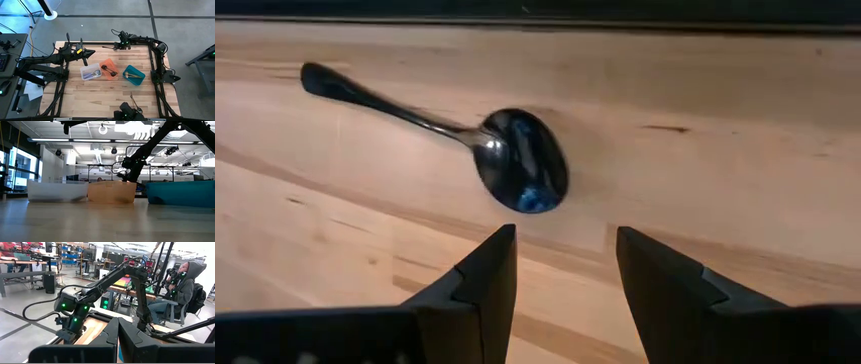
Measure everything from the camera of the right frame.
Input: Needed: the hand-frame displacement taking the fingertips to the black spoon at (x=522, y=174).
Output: 19mm left, 14mm up, 23mm forward
